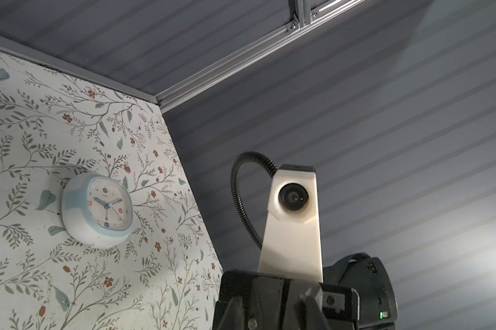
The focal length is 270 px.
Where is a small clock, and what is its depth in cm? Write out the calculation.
Position in the image: (97, 209)
Opposite edges: (92, 247), (101, 175)
Apparent size = √((101 - 92)² + (247 - 175)²) = 73 px
Real size ≈ 9.8 cm
Depth = focal length · real size / apparent size = 270 · 9.8 / 73 = 36.2 cm
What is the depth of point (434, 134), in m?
0.682
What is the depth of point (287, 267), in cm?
19.0
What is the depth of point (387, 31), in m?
0.706
